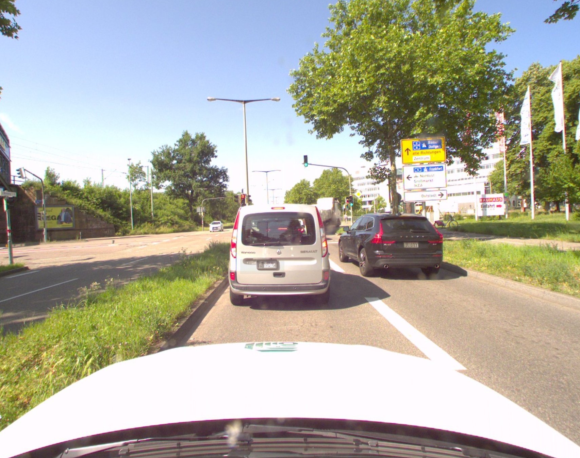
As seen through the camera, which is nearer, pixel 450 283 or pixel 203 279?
pixel 203 279

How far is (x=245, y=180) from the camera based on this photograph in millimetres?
23831

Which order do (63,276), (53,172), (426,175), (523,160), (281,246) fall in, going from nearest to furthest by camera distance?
(281,246) < (63,276) < (426,175) < (53,172) < (523,160)

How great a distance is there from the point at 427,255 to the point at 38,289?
982cm

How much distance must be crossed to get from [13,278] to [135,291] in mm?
8171

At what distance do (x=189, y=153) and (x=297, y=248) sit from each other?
6859 centimetres

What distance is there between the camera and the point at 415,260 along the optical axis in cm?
775

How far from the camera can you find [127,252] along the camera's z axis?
780 inches

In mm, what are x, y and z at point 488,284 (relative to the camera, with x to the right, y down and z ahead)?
(4267, 1180, 7570)

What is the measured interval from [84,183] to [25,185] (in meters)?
9.11

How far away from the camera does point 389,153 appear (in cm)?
2322

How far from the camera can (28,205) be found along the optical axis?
35.7 m

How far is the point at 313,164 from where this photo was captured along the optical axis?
24.4 metres

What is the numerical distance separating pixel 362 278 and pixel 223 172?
69.1 m

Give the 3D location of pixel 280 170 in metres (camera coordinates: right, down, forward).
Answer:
(-2.10, -10.57, 60.08)

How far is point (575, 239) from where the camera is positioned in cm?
1514

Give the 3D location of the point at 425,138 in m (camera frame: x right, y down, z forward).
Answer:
(7.45, -5.02, 18.86)

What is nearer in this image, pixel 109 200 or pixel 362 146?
pixel 362 146

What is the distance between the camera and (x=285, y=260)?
17.9 ft

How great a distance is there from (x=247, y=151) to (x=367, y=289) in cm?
1861

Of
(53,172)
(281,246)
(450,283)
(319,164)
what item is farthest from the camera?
(53,172)

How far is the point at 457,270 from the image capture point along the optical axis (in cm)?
928

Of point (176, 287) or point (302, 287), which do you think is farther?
point (176, 287)
